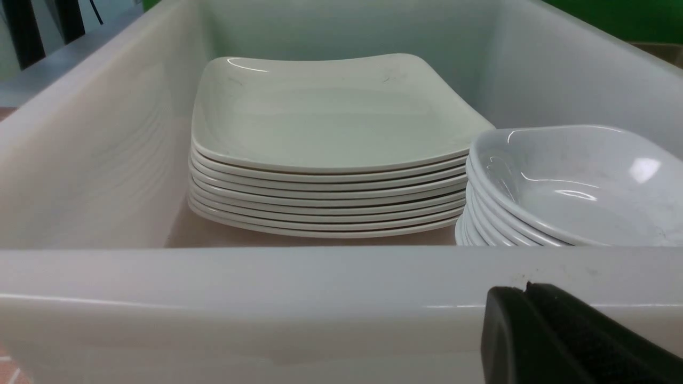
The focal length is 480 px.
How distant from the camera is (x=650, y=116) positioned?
311 millimetres

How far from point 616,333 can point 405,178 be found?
0.820 ft

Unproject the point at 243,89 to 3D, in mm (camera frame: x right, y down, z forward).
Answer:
(-111, -120, 533)

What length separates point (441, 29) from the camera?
0.55 meters

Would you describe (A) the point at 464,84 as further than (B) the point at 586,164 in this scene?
Yes

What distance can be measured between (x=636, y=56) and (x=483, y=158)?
0.513 ft

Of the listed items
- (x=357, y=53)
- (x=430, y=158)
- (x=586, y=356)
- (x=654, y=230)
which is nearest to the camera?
(x=586, y=356)

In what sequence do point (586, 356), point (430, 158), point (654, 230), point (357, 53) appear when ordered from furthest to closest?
point (357, 53) → point (430, 158) → point (654, 230) → point (586, 356)

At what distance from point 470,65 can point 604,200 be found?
0.33 m

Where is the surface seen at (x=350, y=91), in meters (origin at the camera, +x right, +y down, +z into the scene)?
(0.007, -0.119, 0.537)

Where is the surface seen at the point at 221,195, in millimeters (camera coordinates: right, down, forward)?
(-89, -2, 350)

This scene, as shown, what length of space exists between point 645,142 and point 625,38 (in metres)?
0.41

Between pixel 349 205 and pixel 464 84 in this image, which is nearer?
pixel 349 205

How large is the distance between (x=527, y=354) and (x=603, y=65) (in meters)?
0.34

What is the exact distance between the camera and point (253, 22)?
0.55 meters

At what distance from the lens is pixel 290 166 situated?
32.7cm

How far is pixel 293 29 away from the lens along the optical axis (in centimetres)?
55.7

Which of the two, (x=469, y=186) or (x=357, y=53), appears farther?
(x=357, y=53)

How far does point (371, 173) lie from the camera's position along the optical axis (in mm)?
336

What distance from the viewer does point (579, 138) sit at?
301 mm

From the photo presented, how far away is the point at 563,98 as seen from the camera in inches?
16.27

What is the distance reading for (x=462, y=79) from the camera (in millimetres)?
584

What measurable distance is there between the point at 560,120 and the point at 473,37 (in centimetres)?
18.9
